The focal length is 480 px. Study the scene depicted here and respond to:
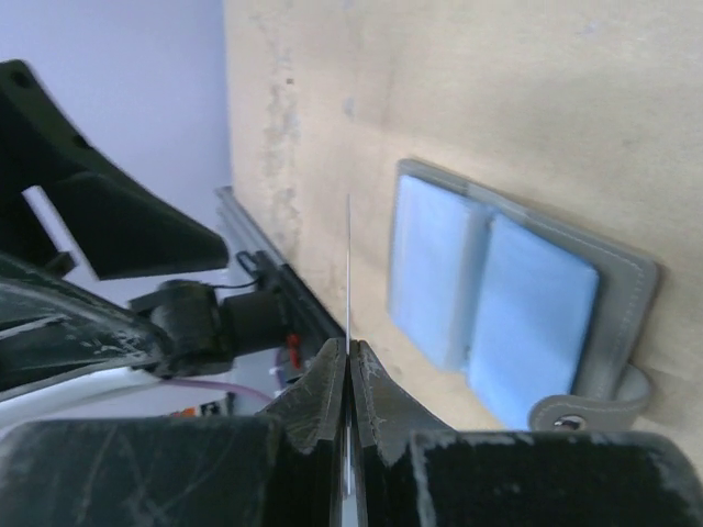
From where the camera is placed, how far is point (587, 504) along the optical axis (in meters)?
0.029

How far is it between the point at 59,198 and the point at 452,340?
0.199 meters

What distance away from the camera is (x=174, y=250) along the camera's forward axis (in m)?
0.215

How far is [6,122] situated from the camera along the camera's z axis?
194mm

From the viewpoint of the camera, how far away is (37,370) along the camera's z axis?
0.173 metres

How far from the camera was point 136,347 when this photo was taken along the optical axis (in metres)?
0.163

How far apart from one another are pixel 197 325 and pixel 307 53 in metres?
0.253

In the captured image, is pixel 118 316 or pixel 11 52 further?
pixel 11 52

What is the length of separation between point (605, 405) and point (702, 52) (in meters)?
0.112

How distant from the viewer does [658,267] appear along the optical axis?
0.159 m

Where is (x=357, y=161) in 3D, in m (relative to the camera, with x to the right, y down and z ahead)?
(0.004, -0.071, 0.337)

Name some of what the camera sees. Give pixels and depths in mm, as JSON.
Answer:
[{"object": "card", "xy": [347, 265], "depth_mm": 371}]

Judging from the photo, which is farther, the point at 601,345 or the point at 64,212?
the point at 64,212

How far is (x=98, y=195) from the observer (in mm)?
206

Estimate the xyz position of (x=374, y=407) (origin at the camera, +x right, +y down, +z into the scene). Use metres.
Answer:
(0.004, 0.026, 0.086)

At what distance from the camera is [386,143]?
0.299 m

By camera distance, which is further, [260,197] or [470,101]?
[260,197]

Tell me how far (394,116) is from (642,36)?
151mm
